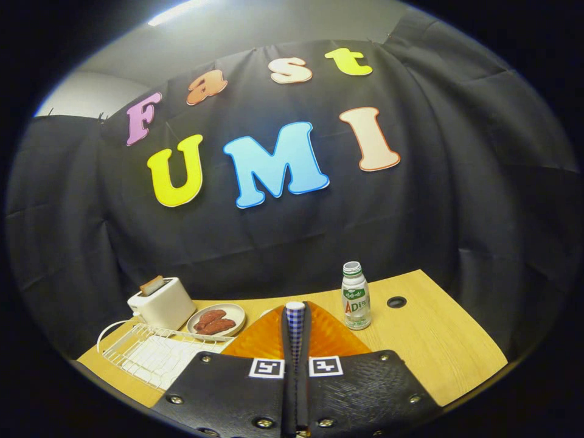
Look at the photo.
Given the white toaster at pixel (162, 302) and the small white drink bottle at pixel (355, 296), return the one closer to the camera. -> The small white drink bottle.
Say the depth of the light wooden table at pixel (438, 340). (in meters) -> Roughly 0.243 m.
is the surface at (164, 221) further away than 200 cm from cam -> No.
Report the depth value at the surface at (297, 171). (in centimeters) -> Roughly 68.0 cm.
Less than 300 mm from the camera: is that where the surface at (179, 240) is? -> No.
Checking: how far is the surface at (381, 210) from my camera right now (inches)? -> Roughly 26.3 in.
